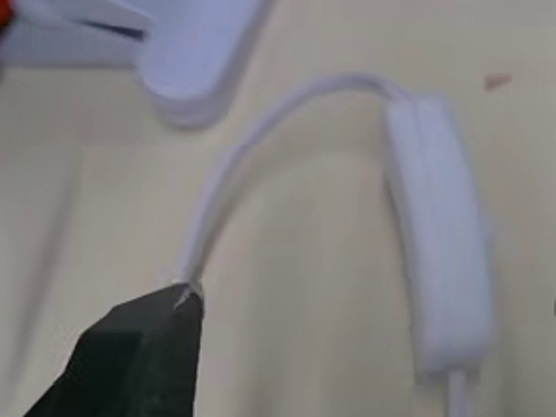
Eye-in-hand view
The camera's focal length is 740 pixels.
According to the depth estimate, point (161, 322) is 8.5 centimeters from the camera.
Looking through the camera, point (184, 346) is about 9.4 centimeters away.
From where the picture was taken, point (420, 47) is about 20.1 centimeters away.
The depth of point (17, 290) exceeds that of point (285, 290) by 2.8 centimeters.
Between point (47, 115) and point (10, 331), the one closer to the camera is point (10, 331).
